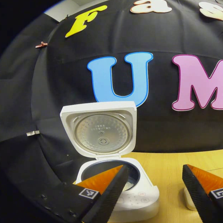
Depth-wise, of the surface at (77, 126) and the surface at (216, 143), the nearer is the surface at (77, 126).
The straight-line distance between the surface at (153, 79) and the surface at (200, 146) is 54.6 centimetres.
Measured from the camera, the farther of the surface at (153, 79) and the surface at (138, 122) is the surface at (138, 122).
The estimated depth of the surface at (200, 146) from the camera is 50.5 centimetres.
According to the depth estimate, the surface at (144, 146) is 65.6 centimetres from the camera.
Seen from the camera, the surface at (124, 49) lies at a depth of 48.5 centimetres.
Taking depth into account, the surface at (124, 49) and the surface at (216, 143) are 82.4 centimetres apart.
